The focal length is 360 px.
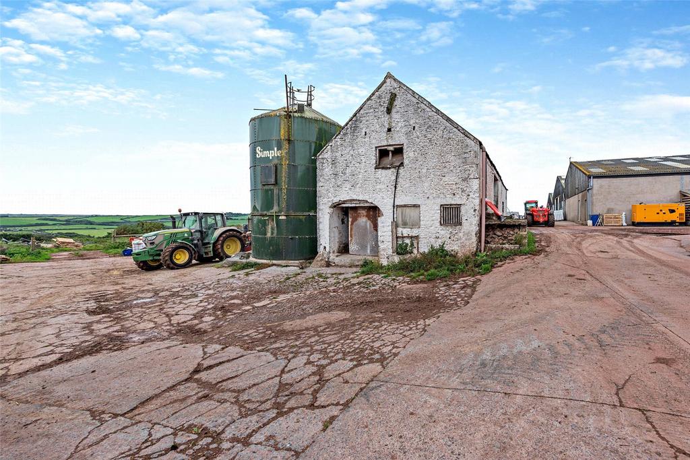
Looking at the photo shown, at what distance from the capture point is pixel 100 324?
7.90 m

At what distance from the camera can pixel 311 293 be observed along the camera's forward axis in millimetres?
9898

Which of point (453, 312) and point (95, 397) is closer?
point (95, 397)

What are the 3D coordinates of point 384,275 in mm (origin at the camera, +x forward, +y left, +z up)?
(11336, -1226, -1425)

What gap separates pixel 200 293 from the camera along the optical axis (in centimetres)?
1063

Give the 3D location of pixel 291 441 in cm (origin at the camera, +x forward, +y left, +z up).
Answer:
(347, 51, -201)

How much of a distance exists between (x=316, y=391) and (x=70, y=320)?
23.0 ft

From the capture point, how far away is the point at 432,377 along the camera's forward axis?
4.37 metres

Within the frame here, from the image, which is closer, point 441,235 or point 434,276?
point 434,276

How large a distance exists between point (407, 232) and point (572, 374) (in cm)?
888

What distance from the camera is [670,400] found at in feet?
11.8

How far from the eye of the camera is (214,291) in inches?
427

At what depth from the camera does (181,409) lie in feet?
14.1

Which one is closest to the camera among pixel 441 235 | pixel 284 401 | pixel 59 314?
pixel 284 401

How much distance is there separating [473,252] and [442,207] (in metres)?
1.81

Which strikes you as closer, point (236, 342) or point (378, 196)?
point (236, 342)

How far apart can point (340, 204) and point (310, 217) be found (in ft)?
5.64

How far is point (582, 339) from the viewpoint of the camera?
5.06 m

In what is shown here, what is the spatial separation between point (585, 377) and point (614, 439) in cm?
108

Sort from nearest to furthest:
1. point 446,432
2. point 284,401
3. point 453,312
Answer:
point 446,432, point 284,401, point 453,312

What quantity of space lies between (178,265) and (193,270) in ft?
3.89

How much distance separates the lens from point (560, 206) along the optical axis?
42.1 m

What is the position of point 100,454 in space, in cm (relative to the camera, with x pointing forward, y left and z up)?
(356, 238, -219)
